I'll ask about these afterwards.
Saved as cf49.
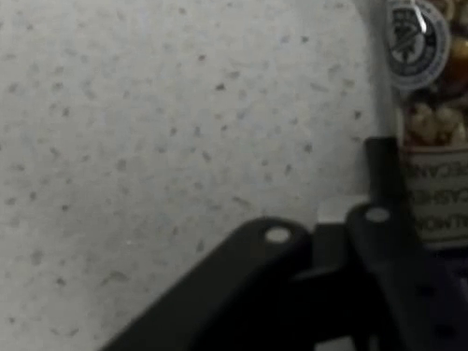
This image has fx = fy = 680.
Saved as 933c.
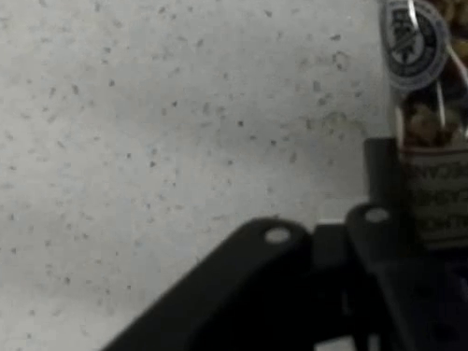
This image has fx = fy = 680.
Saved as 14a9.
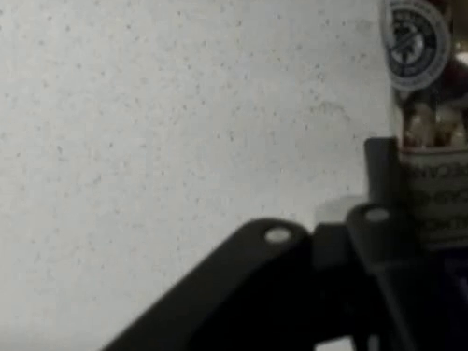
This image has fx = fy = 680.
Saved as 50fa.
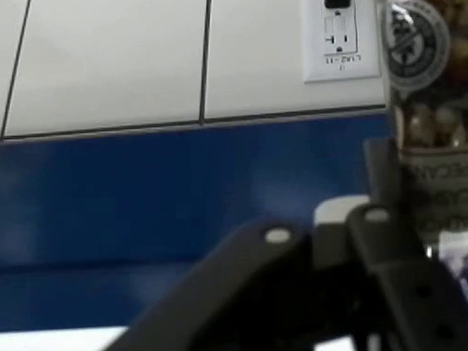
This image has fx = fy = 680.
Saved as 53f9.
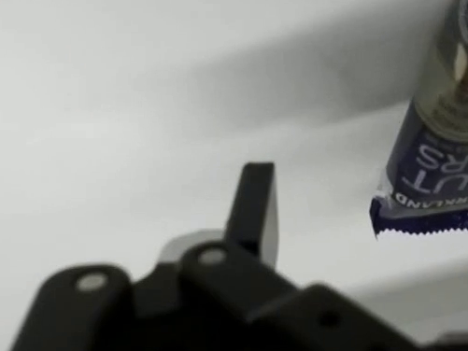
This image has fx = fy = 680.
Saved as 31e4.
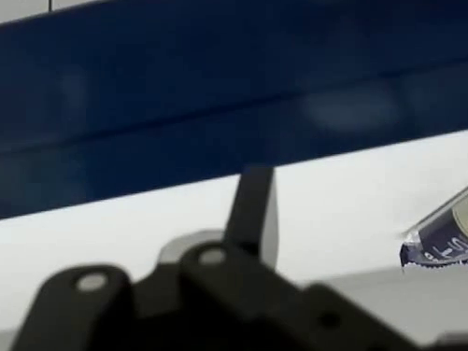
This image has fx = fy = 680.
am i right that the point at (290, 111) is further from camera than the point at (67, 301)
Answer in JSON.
{"value": true}

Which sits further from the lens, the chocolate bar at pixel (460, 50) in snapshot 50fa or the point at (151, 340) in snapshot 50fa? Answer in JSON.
{"value": "chocolate bar at pixel (460, 50) in snapshot 50fa"}

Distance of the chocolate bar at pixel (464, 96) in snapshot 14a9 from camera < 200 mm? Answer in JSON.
{"value": true}

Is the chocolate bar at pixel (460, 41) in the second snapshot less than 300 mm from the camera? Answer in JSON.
{"value": true}

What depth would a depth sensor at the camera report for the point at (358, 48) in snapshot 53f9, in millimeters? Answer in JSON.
{"value_mm": 172}

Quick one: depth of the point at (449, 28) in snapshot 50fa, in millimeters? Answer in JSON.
{"value_mm": 136}

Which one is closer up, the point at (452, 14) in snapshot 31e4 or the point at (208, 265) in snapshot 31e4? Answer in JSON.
{"value": "point at (208, 265) in snapshot 31e4"}

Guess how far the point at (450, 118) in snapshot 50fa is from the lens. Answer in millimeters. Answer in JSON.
{"value_mm": 143}

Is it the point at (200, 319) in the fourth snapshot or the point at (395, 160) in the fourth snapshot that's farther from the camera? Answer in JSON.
{"value": "point at (395, 160) in the fourth snapshot"}

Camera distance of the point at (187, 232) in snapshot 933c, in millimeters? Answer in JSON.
{"value_mm": 258}

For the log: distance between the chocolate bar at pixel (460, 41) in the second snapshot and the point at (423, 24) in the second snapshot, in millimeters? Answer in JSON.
{"value_mm": 9}

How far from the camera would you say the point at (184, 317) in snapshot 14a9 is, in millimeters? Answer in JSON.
{"value_mm": 103}

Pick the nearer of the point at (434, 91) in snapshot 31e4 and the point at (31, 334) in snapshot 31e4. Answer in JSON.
{"value": "point at (31, 334) in snapshot 31e4"}

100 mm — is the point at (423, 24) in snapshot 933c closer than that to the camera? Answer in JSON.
{"value": false}

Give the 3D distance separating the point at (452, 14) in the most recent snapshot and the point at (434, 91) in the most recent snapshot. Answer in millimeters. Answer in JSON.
{"value_mm": 26}

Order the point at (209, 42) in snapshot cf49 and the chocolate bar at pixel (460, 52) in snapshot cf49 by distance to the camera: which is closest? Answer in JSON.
{"value": "chocolate bar at pixel (460, 52) in snapshot cf49"}

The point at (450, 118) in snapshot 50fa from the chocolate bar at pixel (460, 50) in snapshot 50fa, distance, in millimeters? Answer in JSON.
{"value_mm": 15}

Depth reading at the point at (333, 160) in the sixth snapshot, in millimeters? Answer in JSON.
{"value_mm": 205}

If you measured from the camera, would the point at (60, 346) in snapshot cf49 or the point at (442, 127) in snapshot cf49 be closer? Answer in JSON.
{"value": "point at (442, 127) in snapshot cf49"}

